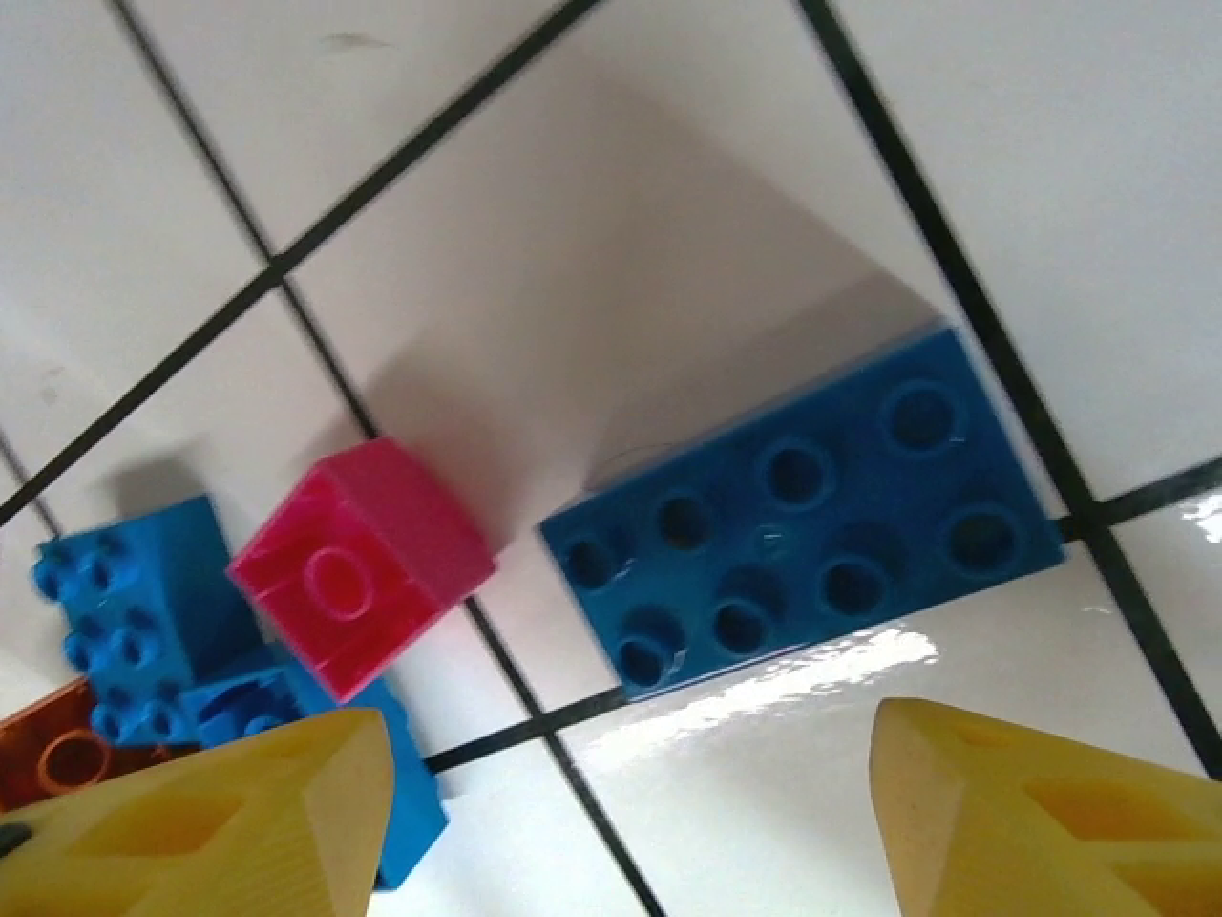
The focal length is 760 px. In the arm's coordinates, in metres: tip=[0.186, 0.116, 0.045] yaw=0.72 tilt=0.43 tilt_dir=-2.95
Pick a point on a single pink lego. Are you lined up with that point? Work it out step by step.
Single pink lego: pixel (359, 564)
Going straight down, the gripper lands at: (678, 662)
Error right in the picture ≈ -0.051 m
Error up in the picture ≈ 0.012 m
Picture right, in the arm's axes = (cos(yaw), sin(yaw)) = (cos(0.72), sin(0.72)) = (0.752, 0.659)
Picture up, in the arm's axes = (-sin(yaw), cos(yaw)) = (-0.659, 0.752)
Move = error right * picture right + error up * picture up = -0.051 * (0.752, 0.659) + 0.012 * (-0.659, 0.752) = (-0.046, -0.025) m
New position = tip + move = (0.186, 0.116) + (-0.046, -0.025) = (0.140, 0.091) m
Distance to move = sqrt((-0.046)^2 + (-0.025)^2) = 0.052 m
Lined up (within 0.02 m)? 0.052 >= 0.02, so no
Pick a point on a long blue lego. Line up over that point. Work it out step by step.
Long blue lego: pixel (802, 507)
Going straight down, the gripper lands at: (678, 662)
Error right in the picture ≈ 0.017 m
Error up in the picture ≈ 0.026 m
Picture right, in the arm's axes = (cos(yaw), sin(yaw)) = (cos(0.72), sin(0.72)) = (0.752, 0.659)
Picture up, in the arm's axes = (-sin(yaw), cos(yaw)) = (-0.659, 0.752)
Move = error right * picture right + error up * picture up = 0.017 * (0.752, 0.659) + 0.026 * (-0.659, 0.752) = (-0.004, 0.031) m
New position = tip + move = (0.186, 0.116) + (-0.004, 0.031) = (0.182, 0.147) m
Distance to move = sqrt((-0.004)^2 + 0.031^2) = 0.031 m
Already lined up (within 0.02 m)? 0.031 >= 0.02, so no
